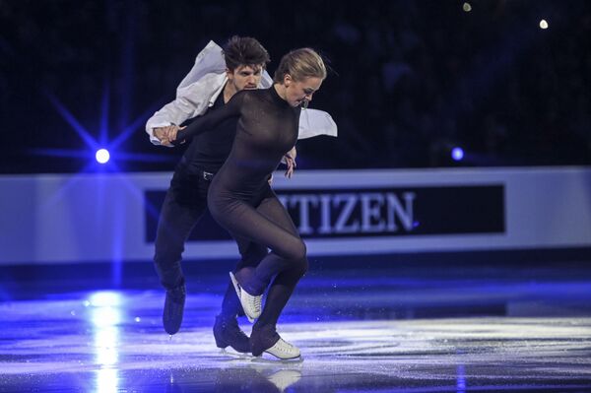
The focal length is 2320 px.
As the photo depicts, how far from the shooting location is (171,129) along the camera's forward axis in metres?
11.3

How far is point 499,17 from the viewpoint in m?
27.3

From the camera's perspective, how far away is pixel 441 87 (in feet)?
84.1

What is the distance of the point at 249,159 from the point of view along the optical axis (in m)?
11.0

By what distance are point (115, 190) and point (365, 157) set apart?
10.8 feet

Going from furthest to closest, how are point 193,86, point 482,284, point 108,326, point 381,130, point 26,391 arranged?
point 381,130
point 482,284
point 108,326
point 193,86
point 26,391

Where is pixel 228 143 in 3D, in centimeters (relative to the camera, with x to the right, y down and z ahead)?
(-34, -27, 1178)

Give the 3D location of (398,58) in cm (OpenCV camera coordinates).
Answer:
(114, -152, 2556)

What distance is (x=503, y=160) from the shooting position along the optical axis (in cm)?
2464

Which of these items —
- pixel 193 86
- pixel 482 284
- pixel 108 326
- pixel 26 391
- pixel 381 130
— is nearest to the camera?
pixel 26 391

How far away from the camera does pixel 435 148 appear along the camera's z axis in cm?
2423

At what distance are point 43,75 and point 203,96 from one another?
1154 cm

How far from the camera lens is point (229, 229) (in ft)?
37.1

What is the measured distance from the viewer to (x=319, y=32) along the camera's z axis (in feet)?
83.4

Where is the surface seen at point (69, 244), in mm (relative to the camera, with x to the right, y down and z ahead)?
(-2089, 446, 21422)

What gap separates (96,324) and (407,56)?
37.7ft

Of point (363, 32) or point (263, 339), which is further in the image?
point (363, 32)

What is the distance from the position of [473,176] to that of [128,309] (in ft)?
25.2

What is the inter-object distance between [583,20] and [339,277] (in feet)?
24.0

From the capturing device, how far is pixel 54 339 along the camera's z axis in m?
13.3

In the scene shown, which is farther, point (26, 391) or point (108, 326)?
point (108, 326)

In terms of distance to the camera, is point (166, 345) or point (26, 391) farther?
point (166, 345)

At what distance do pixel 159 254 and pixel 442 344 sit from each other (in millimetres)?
1593
